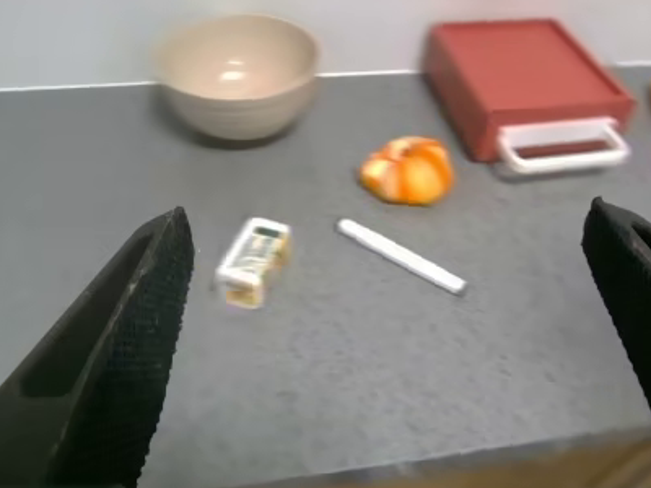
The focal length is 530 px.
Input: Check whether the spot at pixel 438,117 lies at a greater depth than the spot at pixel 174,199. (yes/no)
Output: Yes
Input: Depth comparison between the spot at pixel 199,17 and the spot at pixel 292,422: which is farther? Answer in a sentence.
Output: The spot at pixel 199,17 is more distant.
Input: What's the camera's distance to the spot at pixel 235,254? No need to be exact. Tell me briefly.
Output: About 19 inches from the camera.
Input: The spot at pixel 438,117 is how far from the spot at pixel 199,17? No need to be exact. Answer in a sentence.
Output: That's roughly 14 inches.
